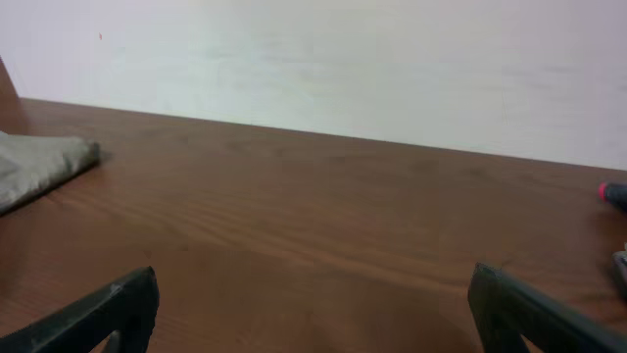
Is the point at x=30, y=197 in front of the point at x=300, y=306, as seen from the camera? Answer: no
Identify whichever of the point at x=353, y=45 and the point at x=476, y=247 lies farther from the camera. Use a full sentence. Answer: Of the pair the point at x=353, y=45 and the point at x=476, y=247, the one farther out is the point at x=353, y=45.
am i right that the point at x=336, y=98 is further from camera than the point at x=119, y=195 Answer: yes
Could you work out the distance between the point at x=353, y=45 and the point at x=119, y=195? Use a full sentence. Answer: The direct distance between the point at x=353, y=45 and the point at x=119, y=195 works out to 43.0 centimeters.
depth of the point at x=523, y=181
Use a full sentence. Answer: Seen from the camera, the point at x=523, y=181 lies at a depth of 47.0 centimeters.
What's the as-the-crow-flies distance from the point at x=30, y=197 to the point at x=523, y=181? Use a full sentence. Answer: The Euclidean distance from the point at x=30, y=197 to the point at x=523, y=181 measures 69.7 centimeters.
